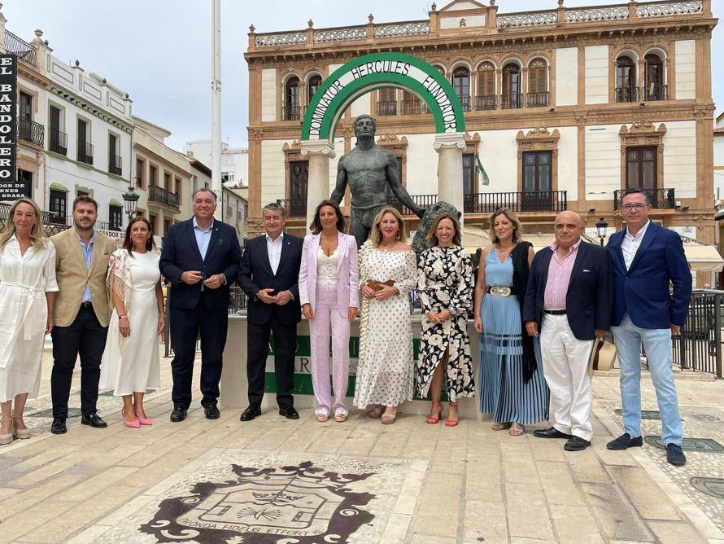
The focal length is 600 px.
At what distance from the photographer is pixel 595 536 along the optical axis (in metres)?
2.88

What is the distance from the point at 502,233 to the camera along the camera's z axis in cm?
483

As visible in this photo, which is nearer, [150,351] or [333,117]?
[150,351]

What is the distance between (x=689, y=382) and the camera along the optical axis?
8.64m

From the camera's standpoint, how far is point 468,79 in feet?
79.7

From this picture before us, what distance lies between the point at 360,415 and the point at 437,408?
0.70 meters

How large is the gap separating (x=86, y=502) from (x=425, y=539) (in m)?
1.85

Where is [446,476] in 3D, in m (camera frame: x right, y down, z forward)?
(0.52, 1.26, 3.73)

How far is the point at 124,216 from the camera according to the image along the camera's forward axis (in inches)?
1132

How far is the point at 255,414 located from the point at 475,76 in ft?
70.5

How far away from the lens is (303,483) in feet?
11.5

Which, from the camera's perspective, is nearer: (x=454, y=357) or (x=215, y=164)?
(x=454, y=357)

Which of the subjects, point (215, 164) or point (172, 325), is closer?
point (172, 325)

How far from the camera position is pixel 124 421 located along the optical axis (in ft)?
16.9

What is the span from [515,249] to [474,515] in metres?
2.32

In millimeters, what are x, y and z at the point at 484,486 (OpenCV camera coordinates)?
(716, 1255, 3553)

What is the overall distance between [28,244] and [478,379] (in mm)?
3789

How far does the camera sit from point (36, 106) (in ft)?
71.7

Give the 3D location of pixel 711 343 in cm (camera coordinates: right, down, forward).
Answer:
(532, 108, 931)

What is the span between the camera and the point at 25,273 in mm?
4517

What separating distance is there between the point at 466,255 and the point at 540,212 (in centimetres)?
1937

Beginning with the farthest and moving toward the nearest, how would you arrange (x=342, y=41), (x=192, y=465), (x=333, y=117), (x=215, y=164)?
(x=342, y=41)
(x=215, y=164)
(x=333, y=117)
(x=192, y=465)

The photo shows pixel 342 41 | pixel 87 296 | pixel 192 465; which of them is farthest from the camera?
pixel 342 41
